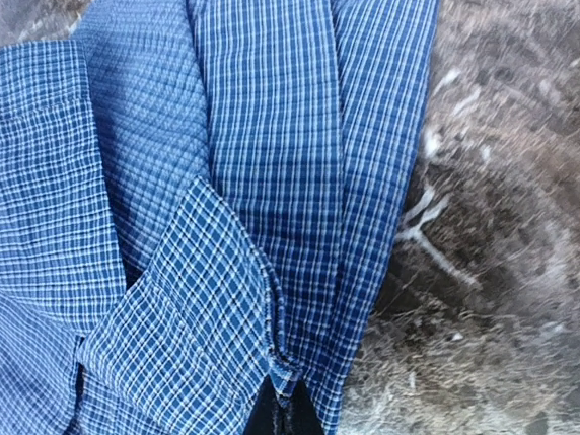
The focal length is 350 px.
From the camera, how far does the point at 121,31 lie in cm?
20.9

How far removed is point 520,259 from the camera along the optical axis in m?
0.15

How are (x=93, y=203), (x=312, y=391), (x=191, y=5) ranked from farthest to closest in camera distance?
(x=191, y=5) → (x=93, y=203) → (x=312, y=391)

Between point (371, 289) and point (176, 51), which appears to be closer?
point (371, 289)

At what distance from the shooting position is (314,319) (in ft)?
0.52

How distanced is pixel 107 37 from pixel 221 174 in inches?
6.22

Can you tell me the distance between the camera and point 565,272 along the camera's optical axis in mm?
144

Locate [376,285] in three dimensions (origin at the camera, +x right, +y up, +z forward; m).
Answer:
(0.040, -0.031, 0.155)

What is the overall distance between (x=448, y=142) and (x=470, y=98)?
32 mm

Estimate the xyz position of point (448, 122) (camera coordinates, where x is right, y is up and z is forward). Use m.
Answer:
(0.086, 0.051, 0.170)

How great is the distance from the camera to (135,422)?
6.55 inches

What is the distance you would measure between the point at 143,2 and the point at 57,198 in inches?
5.98

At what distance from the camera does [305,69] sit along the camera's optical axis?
176 mm

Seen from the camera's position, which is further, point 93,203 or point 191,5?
point 191,5

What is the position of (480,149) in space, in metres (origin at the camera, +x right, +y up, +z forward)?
(0.102, 0.036, 0.164)

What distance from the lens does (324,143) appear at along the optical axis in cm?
16.9

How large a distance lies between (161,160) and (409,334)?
0.16 m

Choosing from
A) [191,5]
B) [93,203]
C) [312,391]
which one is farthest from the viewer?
[191,5]

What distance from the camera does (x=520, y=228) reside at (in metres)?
0.15

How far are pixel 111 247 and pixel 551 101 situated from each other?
0.875 ft

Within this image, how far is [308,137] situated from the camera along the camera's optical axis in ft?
0.56

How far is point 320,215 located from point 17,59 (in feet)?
0.69

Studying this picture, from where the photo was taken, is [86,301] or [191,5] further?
[191,5]
